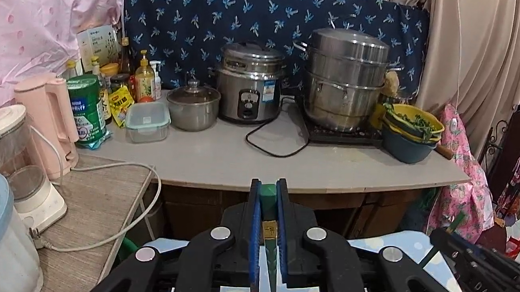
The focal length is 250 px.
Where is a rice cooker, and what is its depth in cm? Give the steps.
Position in the image: (251, 72)
Edge pixels: (216, 81), (280, 84)
Size in pixels = √((280 − 216)² + (84 − 81)²) = 64 px
True size ≈ 22.4 cm
Distance from the camera = focal length × true size / size in pixels = 250 × 22.4 / 64 = 87.5 cm
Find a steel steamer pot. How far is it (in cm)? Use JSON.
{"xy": [346, 65], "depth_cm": 70.9}
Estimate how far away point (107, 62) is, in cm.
86.4
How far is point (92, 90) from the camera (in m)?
0.58
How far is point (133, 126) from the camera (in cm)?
66.1
